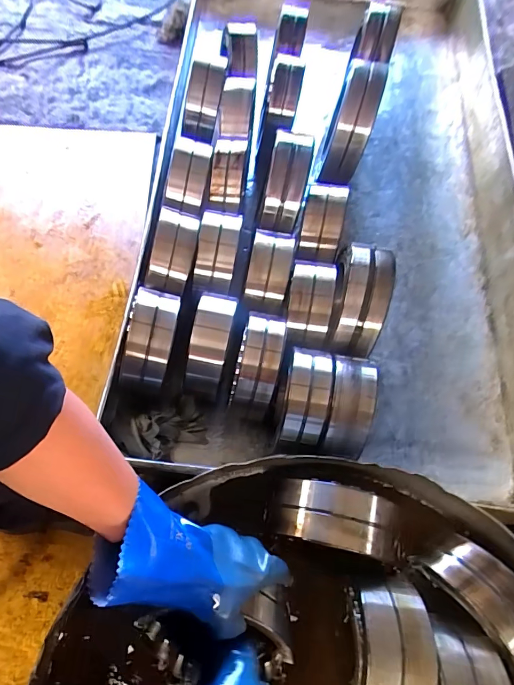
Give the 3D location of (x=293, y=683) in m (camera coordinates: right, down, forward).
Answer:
(0.041, 0.345, 0.349)

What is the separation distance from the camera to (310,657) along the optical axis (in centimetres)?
37.0

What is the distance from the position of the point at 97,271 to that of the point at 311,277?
0.499 meters

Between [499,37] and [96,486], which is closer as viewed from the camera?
[96,486]

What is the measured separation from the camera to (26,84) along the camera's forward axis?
1252mm

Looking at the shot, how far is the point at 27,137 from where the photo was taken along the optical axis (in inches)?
46.44

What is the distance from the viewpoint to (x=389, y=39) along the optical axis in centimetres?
88.6

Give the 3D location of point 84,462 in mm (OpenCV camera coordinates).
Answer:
(-125, 88, 264)

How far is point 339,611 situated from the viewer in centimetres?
40.0

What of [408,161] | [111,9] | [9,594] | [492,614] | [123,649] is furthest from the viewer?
[111,9]

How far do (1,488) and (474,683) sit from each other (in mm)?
497

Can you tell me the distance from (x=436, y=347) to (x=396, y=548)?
1.524 ft

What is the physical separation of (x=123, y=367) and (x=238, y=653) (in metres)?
0.415

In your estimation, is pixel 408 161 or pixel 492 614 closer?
pixel 492 614

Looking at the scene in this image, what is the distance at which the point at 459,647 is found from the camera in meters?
0.397

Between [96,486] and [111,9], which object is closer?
[96,486]

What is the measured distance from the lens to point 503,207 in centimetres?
90.7

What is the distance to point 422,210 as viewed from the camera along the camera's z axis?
3.202 ft

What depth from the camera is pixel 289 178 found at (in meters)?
0.744

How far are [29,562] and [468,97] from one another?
49.88 inches

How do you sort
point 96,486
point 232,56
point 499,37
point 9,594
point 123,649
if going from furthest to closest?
1. point 499,37
2. point 232,56
3. point 9,594
4. point 123,649
5. point 96,486

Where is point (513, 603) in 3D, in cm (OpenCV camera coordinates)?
(25.8, 27.0, 40.9)

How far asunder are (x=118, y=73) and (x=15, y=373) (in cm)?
136.5
